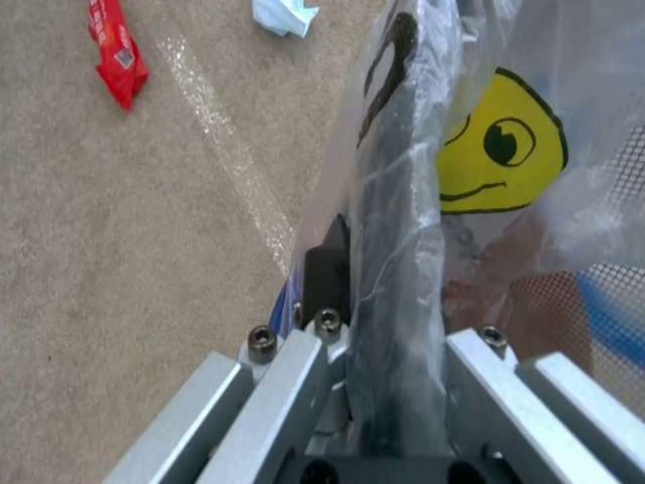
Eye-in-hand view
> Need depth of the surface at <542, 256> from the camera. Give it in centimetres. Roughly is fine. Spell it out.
Nineteen centimetres.
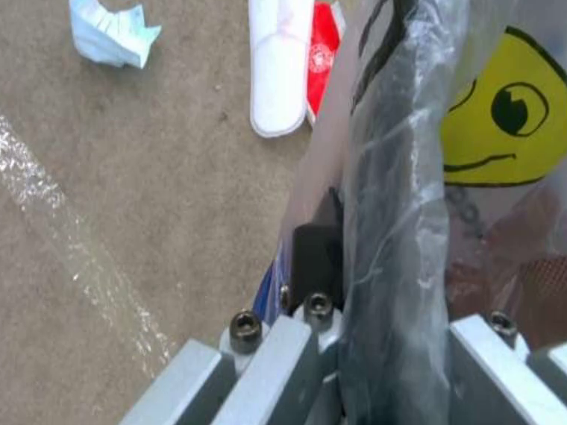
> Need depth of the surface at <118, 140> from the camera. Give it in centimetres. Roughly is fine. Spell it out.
Fifty-one centimetres.
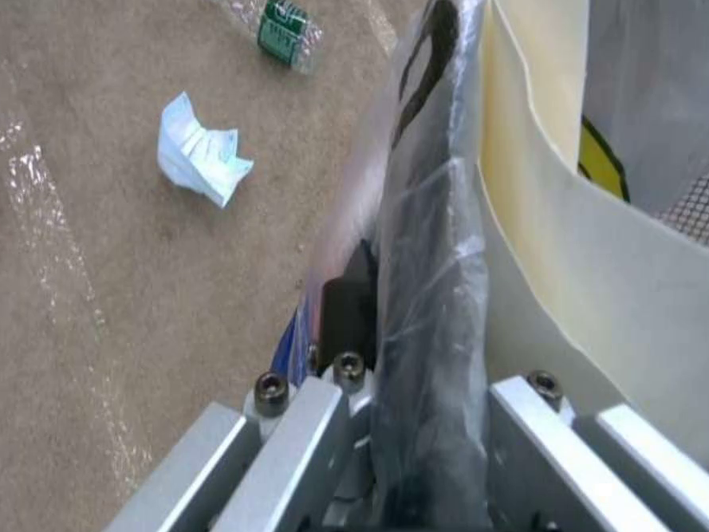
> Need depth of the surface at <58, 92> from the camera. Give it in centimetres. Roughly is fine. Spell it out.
Forty-six centimetres.
